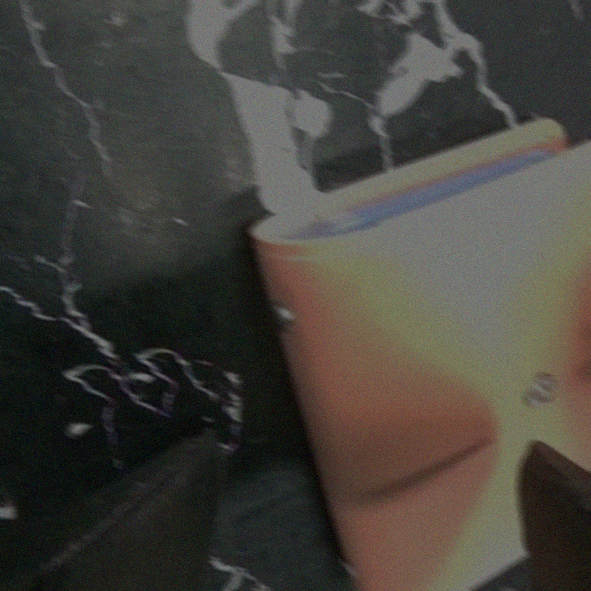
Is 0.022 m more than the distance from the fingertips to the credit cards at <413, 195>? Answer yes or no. No
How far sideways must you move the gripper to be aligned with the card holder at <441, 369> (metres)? right: 0.015
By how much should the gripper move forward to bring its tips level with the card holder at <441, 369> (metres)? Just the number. 0.009
